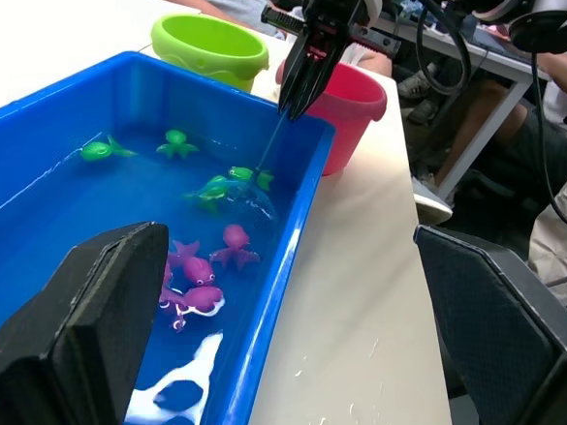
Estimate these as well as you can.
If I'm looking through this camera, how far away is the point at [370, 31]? 0.299 m
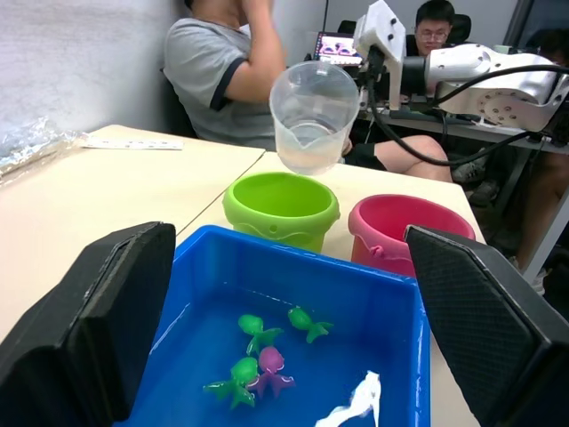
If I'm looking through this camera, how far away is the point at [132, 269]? 0.067 m
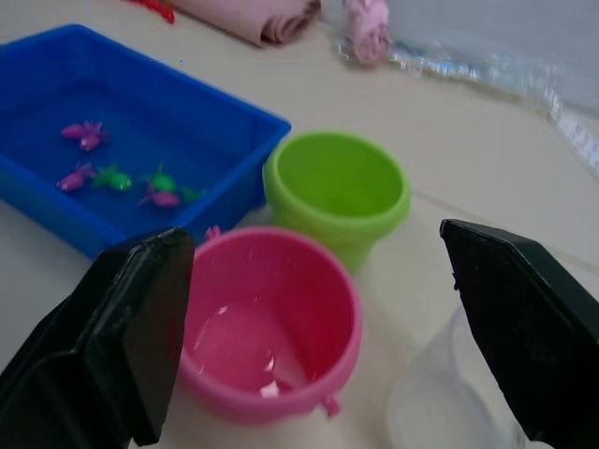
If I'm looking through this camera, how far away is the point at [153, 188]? 0.343 m
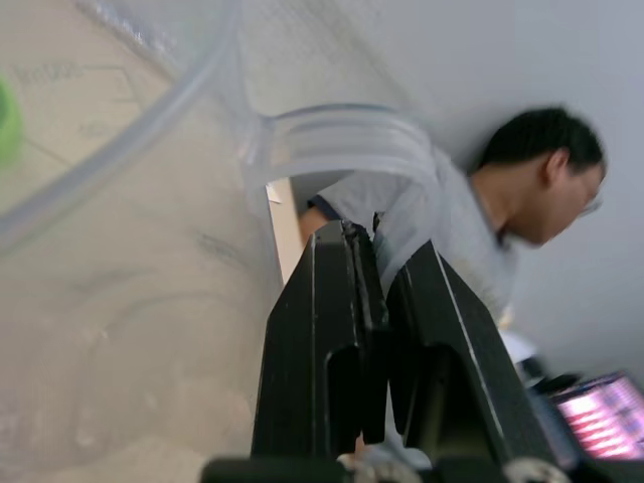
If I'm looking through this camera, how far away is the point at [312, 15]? 0.652 m
